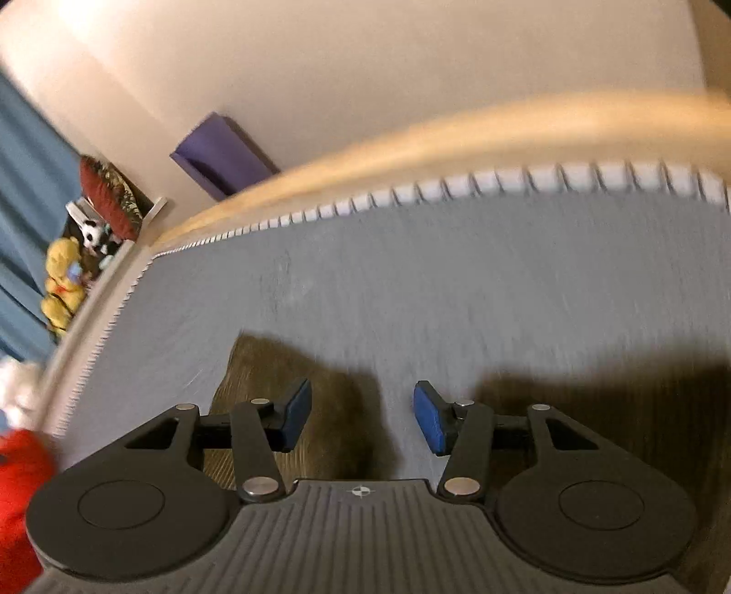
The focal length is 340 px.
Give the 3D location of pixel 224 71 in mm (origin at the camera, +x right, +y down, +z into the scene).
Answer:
(-419, -701, 767)

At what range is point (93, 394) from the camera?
30.21 inches

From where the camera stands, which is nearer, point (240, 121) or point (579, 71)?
point (579, 71)

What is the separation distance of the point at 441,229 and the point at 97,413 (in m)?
0.904

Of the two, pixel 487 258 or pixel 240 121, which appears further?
pixel 240 121

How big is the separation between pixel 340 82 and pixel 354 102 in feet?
0.218

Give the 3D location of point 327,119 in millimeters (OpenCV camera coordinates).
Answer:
(-108, -522, 834)

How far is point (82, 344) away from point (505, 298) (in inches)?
56.37

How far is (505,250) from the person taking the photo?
23.3cm

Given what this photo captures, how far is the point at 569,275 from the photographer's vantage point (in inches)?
7.44

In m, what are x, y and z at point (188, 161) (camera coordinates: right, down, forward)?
(-0.591, -0.493, 0.948)

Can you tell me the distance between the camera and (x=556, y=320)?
0.178 m

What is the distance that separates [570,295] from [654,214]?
0.285 feet

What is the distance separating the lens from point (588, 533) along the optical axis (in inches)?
1.54

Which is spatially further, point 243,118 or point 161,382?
point 243,118

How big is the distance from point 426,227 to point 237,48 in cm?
85.1

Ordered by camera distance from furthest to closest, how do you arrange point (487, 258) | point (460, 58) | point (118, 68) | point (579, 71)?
point (118, 68) > point (460, 58) > point (579, 71) > point (487, 258)

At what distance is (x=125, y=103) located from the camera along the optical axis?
0.959 m

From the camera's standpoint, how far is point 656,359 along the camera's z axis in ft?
0.418

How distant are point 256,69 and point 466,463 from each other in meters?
1.023

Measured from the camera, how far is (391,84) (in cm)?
67.8

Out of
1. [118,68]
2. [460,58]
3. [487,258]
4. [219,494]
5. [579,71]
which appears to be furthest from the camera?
[118,68]

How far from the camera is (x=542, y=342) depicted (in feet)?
0.578
